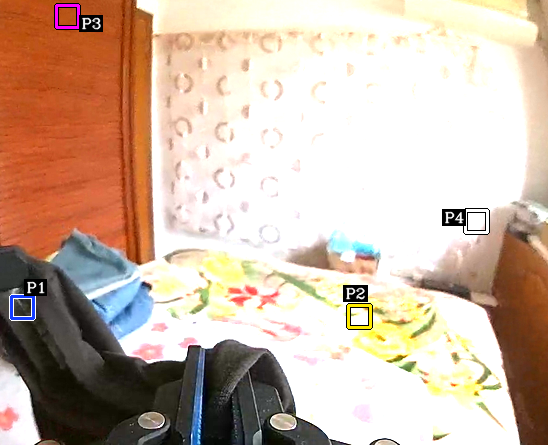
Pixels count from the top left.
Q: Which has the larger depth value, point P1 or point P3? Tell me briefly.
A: Point P3 is more distant.
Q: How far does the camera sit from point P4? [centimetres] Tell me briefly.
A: The depth is 183.7 cm.
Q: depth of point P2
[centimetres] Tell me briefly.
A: I'd estimate 119.1 cm.
